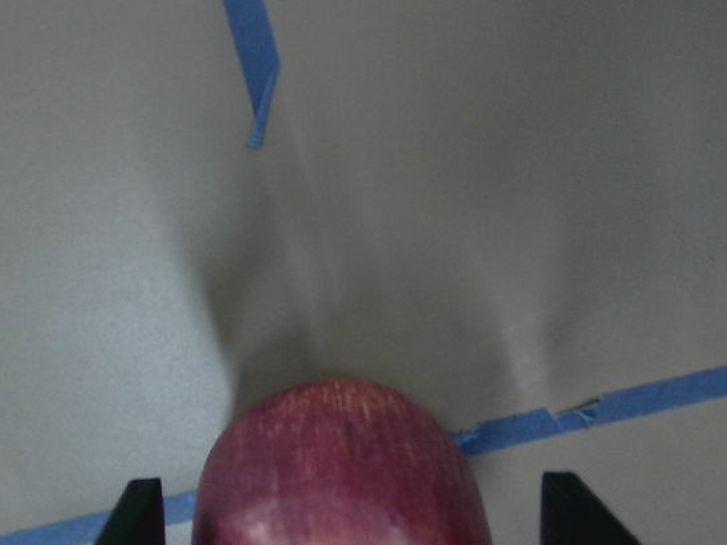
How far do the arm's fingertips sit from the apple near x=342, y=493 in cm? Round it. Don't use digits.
Four centimetres
